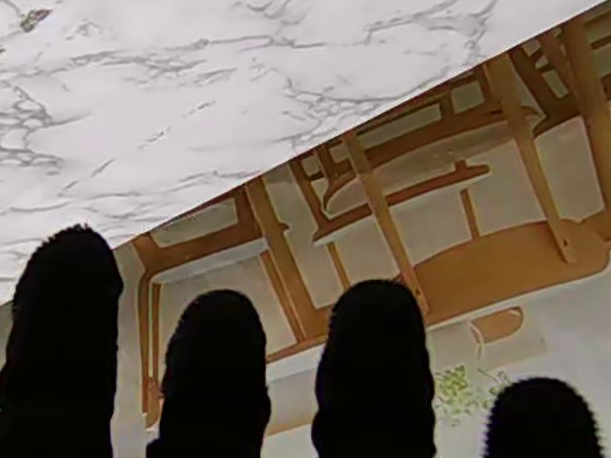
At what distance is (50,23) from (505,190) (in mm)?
471

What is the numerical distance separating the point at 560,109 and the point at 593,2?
0.23 m

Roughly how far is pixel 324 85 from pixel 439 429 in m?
0.33

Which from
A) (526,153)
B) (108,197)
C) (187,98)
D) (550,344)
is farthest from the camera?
(526,153)

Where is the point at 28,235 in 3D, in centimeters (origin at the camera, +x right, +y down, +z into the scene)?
(-18.8, 0.4, 50.4)

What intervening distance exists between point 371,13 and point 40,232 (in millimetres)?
264

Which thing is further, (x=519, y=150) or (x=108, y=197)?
(x=519, y=150)

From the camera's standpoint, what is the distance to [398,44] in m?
0.42

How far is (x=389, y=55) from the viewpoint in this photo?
43.5 centimetres

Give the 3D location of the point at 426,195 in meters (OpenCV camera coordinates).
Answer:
(0.099, -0.026, 0.692)

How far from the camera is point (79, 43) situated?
0.31m

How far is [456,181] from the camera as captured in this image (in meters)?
0.69

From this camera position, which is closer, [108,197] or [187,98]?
[187,98]

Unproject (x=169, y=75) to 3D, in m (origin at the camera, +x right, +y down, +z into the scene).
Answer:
(-0.065, -0.071, 0.363)

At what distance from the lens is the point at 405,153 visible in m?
0.70

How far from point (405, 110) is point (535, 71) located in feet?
0.35

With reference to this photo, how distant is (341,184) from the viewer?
0.71 m

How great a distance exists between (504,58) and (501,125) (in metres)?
0.06

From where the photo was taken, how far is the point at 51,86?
330 millimetres

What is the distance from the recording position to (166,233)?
747 mm

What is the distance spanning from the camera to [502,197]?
2.225 feet

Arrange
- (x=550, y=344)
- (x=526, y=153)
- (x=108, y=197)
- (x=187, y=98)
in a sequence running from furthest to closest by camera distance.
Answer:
(x=526, y=153) > (x=550, y=344) > (x=108, y=197) > (x=187, y=98)

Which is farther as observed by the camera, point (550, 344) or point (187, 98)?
point (550, 344)
